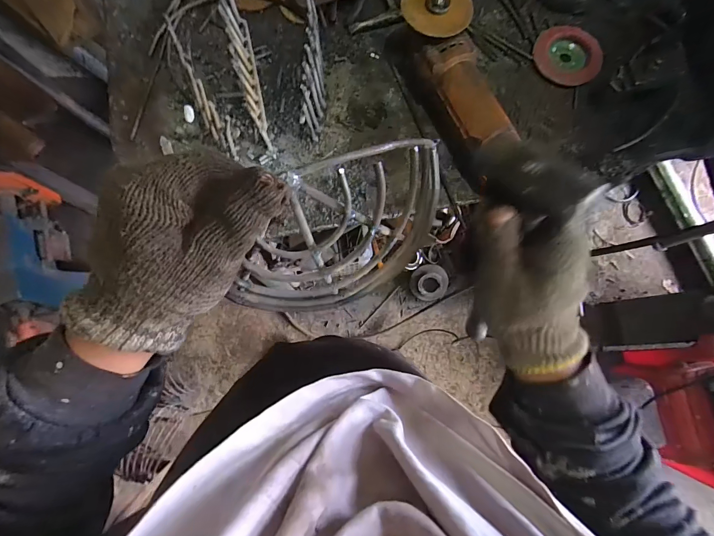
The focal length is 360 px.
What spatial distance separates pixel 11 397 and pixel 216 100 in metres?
0.415

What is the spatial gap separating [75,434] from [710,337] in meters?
1.436

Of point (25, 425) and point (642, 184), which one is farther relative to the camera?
point (642, 184)

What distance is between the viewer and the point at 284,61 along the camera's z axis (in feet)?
1.654

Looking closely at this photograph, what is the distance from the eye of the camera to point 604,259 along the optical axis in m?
1.341

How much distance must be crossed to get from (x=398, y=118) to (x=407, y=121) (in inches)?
0.51

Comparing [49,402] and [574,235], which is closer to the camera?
[49,402]

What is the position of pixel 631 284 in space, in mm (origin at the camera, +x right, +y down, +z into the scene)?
(1004, 62, 1302)

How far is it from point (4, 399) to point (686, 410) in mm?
1506

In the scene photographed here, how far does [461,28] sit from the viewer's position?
0.416 meters

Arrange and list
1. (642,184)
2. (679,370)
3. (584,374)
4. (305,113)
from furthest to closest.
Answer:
(642,184) > (679,370) > (305,113) > (584,374)

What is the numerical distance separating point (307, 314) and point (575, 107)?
3.402 ft

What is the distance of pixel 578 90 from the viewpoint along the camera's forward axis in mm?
483

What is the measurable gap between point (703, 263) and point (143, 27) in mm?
1758

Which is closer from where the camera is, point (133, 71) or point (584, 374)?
point (584, 374)

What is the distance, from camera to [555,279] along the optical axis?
9.00 inches

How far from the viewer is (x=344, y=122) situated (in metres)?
0.485

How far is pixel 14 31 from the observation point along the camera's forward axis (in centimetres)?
102.4

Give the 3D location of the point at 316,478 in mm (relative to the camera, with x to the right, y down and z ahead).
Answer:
(-22, 111, 189)

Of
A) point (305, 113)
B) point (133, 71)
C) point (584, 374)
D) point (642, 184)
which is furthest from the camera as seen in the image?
point (642, 184)

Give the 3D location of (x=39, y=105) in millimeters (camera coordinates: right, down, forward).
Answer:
(-1020, -522, 1146)

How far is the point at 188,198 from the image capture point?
0.604 ft

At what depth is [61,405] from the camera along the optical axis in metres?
0.196
